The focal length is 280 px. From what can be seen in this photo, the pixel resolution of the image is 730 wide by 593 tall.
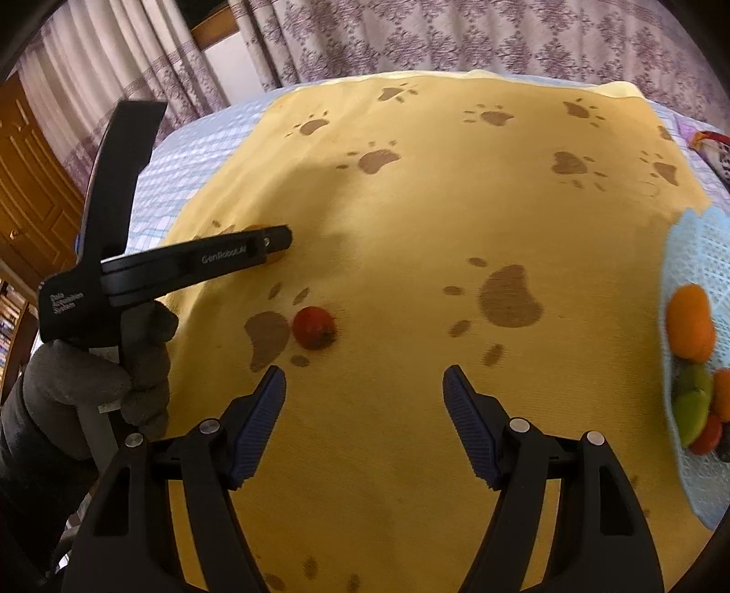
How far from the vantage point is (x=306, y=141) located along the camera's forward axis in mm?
312

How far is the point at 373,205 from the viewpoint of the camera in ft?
0.720

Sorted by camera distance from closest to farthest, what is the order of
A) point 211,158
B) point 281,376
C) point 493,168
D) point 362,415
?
point 281,376, point 362,415, point 493,168, point 211,158

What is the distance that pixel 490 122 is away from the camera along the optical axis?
0.248 metres

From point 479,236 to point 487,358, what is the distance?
0.087 meters

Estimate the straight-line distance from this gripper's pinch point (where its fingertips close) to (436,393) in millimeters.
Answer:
42

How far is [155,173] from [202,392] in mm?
580

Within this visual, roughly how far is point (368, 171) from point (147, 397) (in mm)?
252

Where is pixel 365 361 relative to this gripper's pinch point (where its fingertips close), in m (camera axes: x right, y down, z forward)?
(0.001, 0.000, 0.031)

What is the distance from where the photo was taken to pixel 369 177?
0.240 m

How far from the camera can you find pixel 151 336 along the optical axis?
0.124 metres

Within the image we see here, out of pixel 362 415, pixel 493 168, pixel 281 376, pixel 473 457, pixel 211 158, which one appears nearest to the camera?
pixel 473 457

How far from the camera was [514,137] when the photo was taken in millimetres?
225

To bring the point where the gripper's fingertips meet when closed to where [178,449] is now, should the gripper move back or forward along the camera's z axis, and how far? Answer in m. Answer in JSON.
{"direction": "back", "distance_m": 0.064}

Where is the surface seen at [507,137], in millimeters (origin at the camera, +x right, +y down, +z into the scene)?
(151, -168, 228)

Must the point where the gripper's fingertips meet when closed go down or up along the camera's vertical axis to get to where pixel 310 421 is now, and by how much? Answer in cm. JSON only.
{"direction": "down", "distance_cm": 3.3}

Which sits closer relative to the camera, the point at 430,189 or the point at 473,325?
the point at 473,325

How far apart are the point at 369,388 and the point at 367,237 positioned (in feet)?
0.359

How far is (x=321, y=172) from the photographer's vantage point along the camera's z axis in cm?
26.2

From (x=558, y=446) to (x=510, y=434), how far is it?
2.0 centimetres

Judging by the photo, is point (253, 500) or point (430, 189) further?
point (430, 189)

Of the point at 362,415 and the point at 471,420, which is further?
the point at 362,415

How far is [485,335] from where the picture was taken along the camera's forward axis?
146mm

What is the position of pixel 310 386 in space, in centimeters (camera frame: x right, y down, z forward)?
(-3.1, 5.2, 16.1)

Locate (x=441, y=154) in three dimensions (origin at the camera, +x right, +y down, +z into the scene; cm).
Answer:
(7.6, -13.8, 23.5)

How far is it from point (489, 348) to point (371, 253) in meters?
0.103

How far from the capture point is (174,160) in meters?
0.457
